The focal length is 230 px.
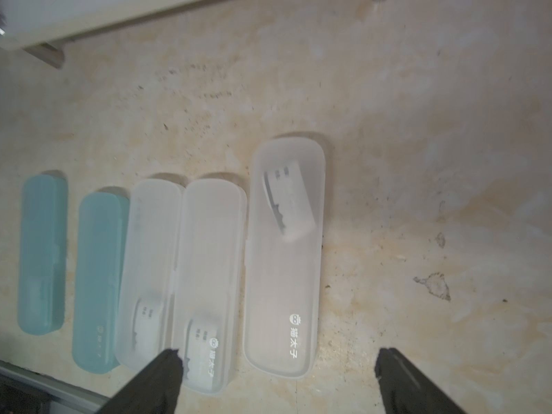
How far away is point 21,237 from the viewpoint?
1.154ft

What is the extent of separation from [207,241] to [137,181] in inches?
5.35

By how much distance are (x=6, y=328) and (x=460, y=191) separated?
656mm

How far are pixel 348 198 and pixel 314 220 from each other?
38 millimetres

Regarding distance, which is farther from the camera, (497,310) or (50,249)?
(50,249)

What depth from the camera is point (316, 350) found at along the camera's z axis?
0.725 ft

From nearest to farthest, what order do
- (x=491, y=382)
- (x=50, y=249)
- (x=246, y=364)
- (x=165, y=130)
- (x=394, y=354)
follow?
(x=394, y=354)
(x=491, y=382)
(x=246, y=364)
(x=165, y=130)
(x=50, y=249)

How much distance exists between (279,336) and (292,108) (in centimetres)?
21.8

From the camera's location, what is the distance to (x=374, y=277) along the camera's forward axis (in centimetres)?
20.9

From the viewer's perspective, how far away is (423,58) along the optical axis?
0.686 feet

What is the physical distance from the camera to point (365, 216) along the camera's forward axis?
0.708 ft

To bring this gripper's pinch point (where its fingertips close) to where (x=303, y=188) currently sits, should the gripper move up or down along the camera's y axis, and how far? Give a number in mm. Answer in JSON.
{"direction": "up", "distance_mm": 71}

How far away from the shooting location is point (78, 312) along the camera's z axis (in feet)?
1.008

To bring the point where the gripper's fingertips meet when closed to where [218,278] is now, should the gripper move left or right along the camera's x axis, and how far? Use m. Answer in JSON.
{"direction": "left", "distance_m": 0.065}

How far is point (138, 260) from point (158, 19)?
29.1cm

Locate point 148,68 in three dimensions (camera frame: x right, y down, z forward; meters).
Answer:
(-0.168, -0.170, 0.316)

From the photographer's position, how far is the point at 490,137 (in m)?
0.189

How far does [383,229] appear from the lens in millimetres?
210

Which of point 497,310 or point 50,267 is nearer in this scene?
point 497,310

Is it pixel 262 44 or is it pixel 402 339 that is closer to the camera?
pixel 402 339

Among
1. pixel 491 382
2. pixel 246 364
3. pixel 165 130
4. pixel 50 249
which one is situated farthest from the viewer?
pixel 50 249

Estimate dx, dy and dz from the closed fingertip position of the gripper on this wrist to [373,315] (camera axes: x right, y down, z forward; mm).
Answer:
(87, 38, 114)

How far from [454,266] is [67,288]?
488mm

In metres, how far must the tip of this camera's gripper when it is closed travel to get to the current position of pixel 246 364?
0.187

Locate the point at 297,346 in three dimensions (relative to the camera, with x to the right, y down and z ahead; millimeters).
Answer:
(21, 128, 222)

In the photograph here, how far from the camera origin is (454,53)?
202mm

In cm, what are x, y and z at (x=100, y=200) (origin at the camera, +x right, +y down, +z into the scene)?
(-23.3, -0.7, 31.2)
